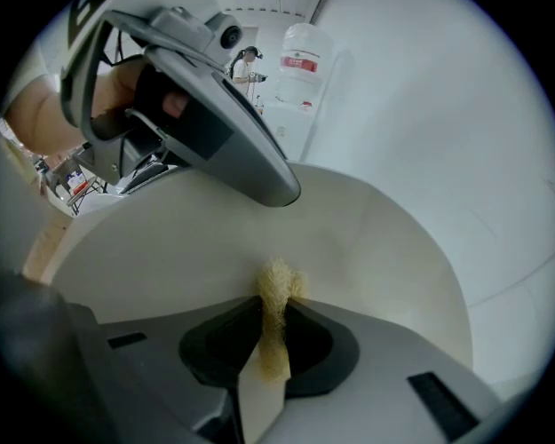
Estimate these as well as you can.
Of the spot at pixel (x=304, y=144) and the spot at pixel (x=365, y=172), the camera is closer to the spot at pixel (x=365, y=172).
The depth of the spot at pixel (x=187, y=175) is 7.3 cm.
In camera coordinates, the spot at pixel (x=301, y=193) has a depth of 10.5 cm.
The spot at pixel (x=329, y=214) lies at roughly 11.8 cm from the camera.
The spot at pixel (x=355, y=114) is at a depth of 33.1 cm.
By my estimate, the spot at pixel (x=261, y=300) is 9.8 cm from the camera.
